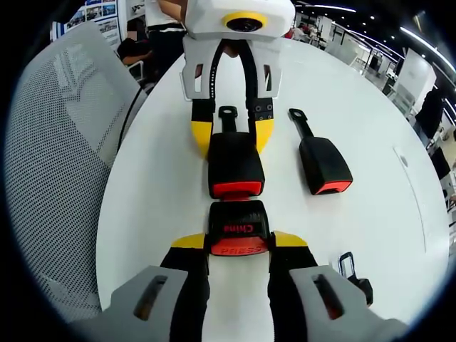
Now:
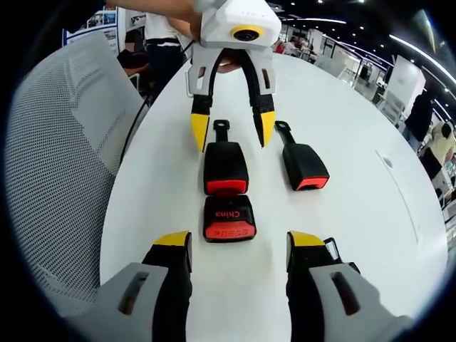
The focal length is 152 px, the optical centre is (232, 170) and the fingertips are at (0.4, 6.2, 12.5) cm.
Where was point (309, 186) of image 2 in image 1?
[330, 190]
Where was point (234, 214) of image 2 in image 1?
[245, 228]
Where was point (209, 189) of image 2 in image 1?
[215, 192]
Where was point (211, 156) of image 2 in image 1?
[216, 152]
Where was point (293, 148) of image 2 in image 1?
[313, 143]
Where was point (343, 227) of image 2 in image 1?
[361, 236]
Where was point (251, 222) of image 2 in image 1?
[266, 237]
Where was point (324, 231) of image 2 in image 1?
[342, 243]
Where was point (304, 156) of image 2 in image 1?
[325, 154]
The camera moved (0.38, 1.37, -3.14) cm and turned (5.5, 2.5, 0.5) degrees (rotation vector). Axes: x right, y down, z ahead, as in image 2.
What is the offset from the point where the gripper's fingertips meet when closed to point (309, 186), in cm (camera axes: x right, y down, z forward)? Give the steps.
Match in image 1: (330, 190)
Lens distortion: noticeable, but triangulation still works here
Without the rotation = (330, 190) rotated by (-5.5, -2.5, -0.5) degrees = (323, 204)
Disparity in y = 204 - 186 = 18 px
Pixels from centre = 204 - 170 = 34 px
Depth = (focal length · move down - pixels from centre · move ahead) / disparity = (152 · 1.37 - 34 · (-3.14)) / 18 = (208.24 - (-106.76)) / 18 = 315 / 18 = 17.5 cm
Right of the camera ≈ 9.8 cm
Down from the camera ≈ 2.1 cm
Offset = (right, down, depth) - fingertips = (9.8, 2.1, 17.5) - (0.4, 6.2, 12.5) = (9.4, -4.1, 5.0) cm
Is that point where the fingertips would close? no
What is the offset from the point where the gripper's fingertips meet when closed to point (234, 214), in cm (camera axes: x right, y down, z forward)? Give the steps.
Match in image 1: (245, 228)
Lens distortion: small
Without the rotation = (245, 228) rotated by (-5.5, -2.5, -0.5) degrees = (239, 245)
Disparity in y = 245 - 214 = 31 px
Pixels from centre = 245 - 170 = 75 px
Depth = (focal length · move down - pixels from centre · move ahead) / disparity = (152 · 1.37 - 75 · (-3.14)) / 31 = (208.24 - (-235.5)) / 31 = 443.74 / 31 = 14.3 cm
Right of the camera ≈ 0.1 cm
Down from the camera ≈ 4.3 cm
Offset = (right, down, depth) - fingertips = (0.1, 4.3, 14.3) - (0.4, 6.2, 12.5) = (-0.3, -1.9, 1.8) cm
Is that point where the fingertips would close? no
